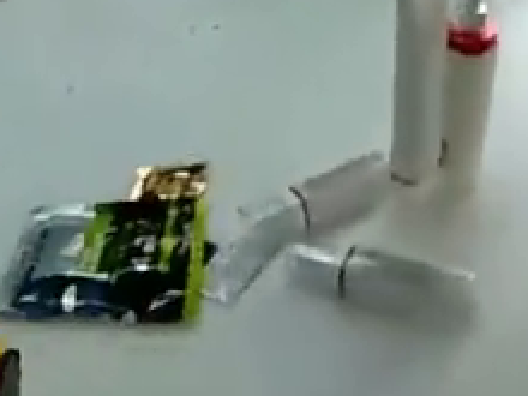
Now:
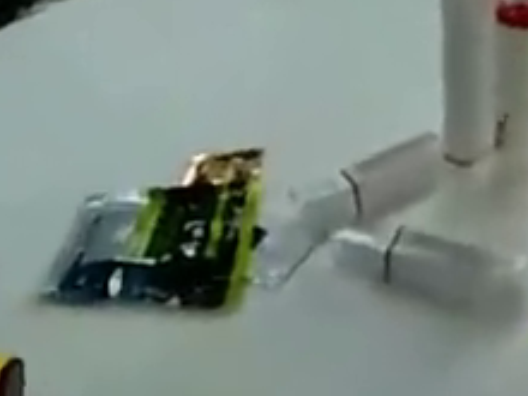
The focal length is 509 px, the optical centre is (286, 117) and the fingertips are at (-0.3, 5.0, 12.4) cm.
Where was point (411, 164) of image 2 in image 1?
[357, 182]
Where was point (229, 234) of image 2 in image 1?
[180, 249]
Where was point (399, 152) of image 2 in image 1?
[346, 170]
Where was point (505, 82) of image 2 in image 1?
[451, 106]
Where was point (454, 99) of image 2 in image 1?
[403, 121]
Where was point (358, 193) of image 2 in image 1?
[307, 210]
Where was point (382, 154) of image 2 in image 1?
[330, 173]
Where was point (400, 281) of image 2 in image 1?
[354, 296]
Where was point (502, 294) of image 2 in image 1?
[453, 309]
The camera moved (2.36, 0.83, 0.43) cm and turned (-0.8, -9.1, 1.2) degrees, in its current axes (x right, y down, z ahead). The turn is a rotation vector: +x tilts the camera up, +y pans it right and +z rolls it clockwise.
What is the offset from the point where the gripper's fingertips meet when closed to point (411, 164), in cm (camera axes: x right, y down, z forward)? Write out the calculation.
In image 1: (357, 182)
Lens distortion: small
Corrected for the turn = (357, 182) rotated by (0.8, 9.1, -1.2) degrees = (443, 175)
Shift in x = 443 - 411 = 32 px
Pixels from centre = 443 - 286 = 157 px
Depth = (focal length * move right - pixels from centre * move ahead) / shift = (509 * 2.36 - 157 * 0.43) / 32 = (1201.24 - 67.51) / 32 = 1133.73 / 32 = 35.4 cm
Right of the camera: about 8.9 cm
Down from the camera: about 3.3 cm
Offset = (right, down, depth) - fingertips = (8.9, 3.3, 35.4) - (-0.3, 5.0, 12.4) = (9.2, -1.7, 23.0) cm
Between the fingers? no
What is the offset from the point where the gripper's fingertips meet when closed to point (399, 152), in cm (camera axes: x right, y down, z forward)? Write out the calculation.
In image 1: (346, 170)
Lens distortion: small
Corrected for the turn = (346, 170) rotated by (0.8, 9.1, -1.2) degrees = (431, 162)
Shift in x = 431 - 399 = 32 px
Pixels from centre = 431 - 286 = 145 px
Depth = (focal length * move right - pixels from centre * move ahead) / shift = (509 * 2.36 - 145 * 0.43) / 32 = (1201.24 - 62.35) / 32 = 1138.89 / 32 = 35.6 cm
Right of the camera = (x - centre x) * depth / focal length = (399 - 286) * 35.6 / 509 = 7.9 cm
Down from the camera = (y - centre y) * depth / focal length = (152 - 117) * 35.6 / 509 = 2.4 cm
Offset = (right, down, depth) - fingertips = (7.9, 2.4, 35.6) - (-0.3, 5.0, 12.4) = (8.2, -2.6, 23.2) cm
Between the fingers? no
